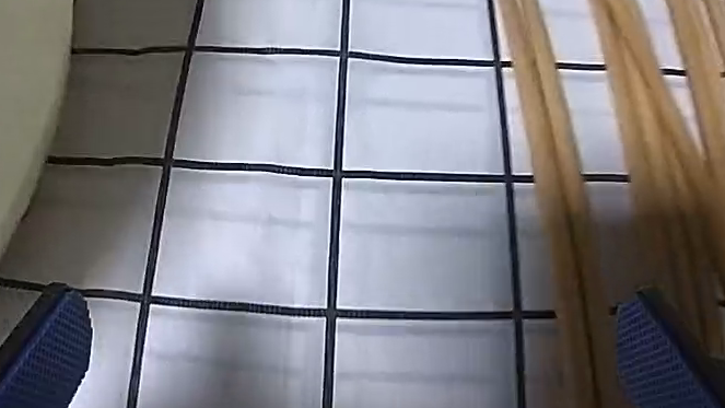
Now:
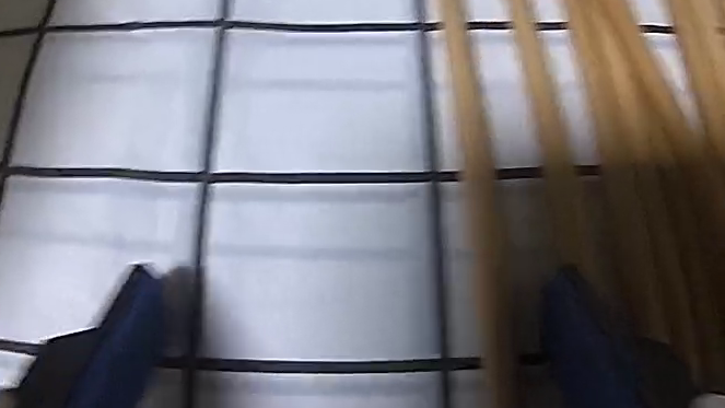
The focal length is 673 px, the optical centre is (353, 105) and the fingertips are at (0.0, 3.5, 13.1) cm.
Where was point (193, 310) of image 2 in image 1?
[331, 272]
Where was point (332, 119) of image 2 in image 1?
[431, 133]
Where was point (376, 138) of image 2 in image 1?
[465, 148]
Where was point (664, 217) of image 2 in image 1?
[676, 221]
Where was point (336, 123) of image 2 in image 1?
[434, 135]
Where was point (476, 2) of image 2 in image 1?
[537, 44]
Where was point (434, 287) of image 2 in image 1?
[510, 260]
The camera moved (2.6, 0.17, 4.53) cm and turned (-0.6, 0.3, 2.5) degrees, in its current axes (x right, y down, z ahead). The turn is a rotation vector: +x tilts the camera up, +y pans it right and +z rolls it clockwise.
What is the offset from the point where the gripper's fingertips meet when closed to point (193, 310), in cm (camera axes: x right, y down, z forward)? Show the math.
Same point in image 1: (331, 272)
Lens distortion: small
With the camera's turn undone = (331, 272) rotated by (0.6, -0.3, -2.5) degrees = (335, 265)
Disparity in x = 335 − 193 = 142 px
Pixels from centre = 335 − 353 = -18 px
Depth = (focal length × move right − pixels from centre × move ahead) ÷ disparity = (673 × 2.6 − (-18) × 4.53) ÷ 142 = (1749.8 − (-81.54)) ÷ 142 = 1831.34 ÷ 142 = 12.9 cm
Right of the camera ≈ -3.2 cm
Down from the camera ≈ 4.1 cm
Offset = (right, down, depth) − fingertips = (-3.2, 4.1, 12.9) − (0.0, 3.5, 13.1) = (-3.2, 0.6, -0.2) cm
Between the fingers? maybe
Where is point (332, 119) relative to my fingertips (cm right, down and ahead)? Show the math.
Same point in image 1: (431, 133)
Lens distortion: small
With the camera's turn undone = (431, 133) rotated by (0.6, -0.3, -2.5) degrees = (428, 123)
Disparity in x = 428 − 332 = 96 px
Pixels from centre = 428 − 353 = 75 px
Depth = (focal length × move right − pixels from centre × move ahead) ÷ disparity = (673 × 2.6 − 75 × 4.53) ÷ 96 = (1749.8 − 339.75) ÷ 96 = 1410.05 ÷ 96 = 14.7 cm
Right of the camera = (x − centre x) × depth ÷ focal length = (332 − 353) × 14.7 ÷ 673 = -0.5 cm
Down from the camera = (y − centre y) × depth ÷ focal length = (119 − 105) × 14.7 ÷ 673 = 0.3 cm
Offset = (right, down, depth) − fingertips = (-0.5, 0.3, 14.7) − (0.0, 3.5, 13.1) = (-0.5, -3.2, 1.6) cm
Between the fingers? no
